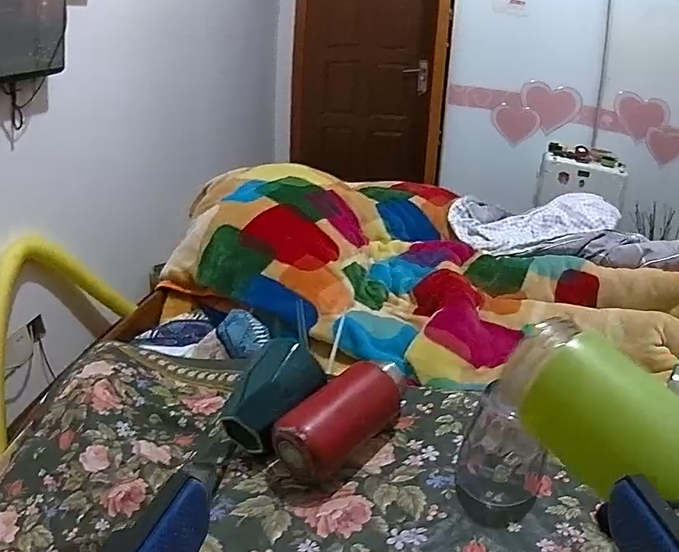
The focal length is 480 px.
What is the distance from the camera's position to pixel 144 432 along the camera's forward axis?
491mm

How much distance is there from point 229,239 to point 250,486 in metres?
0.57

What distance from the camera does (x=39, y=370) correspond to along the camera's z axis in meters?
1.21

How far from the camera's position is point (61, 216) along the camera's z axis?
1.28 metres

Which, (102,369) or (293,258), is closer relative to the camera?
(102,369)

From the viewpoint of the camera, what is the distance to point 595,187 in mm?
1704

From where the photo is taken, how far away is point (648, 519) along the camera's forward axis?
0.07 metres

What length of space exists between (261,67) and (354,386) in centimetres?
258.8

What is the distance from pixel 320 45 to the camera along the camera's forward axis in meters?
2.67

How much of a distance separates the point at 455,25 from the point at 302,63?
110.5cm

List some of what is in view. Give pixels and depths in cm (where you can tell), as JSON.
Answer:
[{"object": "clear glass jar", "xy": [496, 470]}, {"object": "green cup", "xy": [625, 419], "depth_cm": 17.4}, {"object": "dark teal cup", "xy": [270, 392], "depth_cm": 38.2}, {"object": "red bottle", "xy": [341, 419], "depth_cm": 36.2}, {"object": "colourful quilt", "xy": [409, 260], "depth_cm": 95.4}]

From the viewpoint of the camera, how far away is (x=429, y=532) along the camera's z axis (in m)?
0.31

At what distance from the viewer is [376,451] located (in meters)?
0.39

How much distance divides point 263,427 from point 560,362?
248 millimetres

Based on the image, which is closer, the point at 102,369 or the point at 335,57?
the point at 102,369

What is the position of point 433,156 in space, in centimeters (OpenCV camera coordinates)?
(41.8, -56.1, 214.9)

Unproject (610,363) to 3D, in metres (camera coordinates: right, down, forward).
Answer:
(0.125, 0.038, 0.193)

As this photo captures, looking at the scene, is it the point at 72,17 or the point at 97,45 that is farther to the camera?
the point at 97,45
